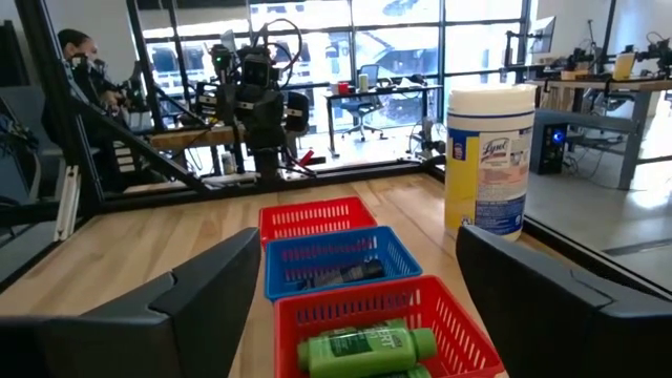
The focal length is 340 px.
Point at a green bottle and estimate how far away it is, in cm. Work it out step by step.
Position in the image: (379, 351)
Edge pixels: (298, 359), (436, 346)
Size in pixels = √((436 − 298)² + (359 − 346)²) = 139 px
True size ≈ 10.9 cm
Depth = focal length × true size ÷ size in pixels = 340 × 10.9 ÷ 139 = 26.7 cm
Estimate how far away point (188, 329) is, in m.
0.064
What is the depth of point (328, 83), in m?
4.265
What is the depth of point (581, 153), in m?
3.908
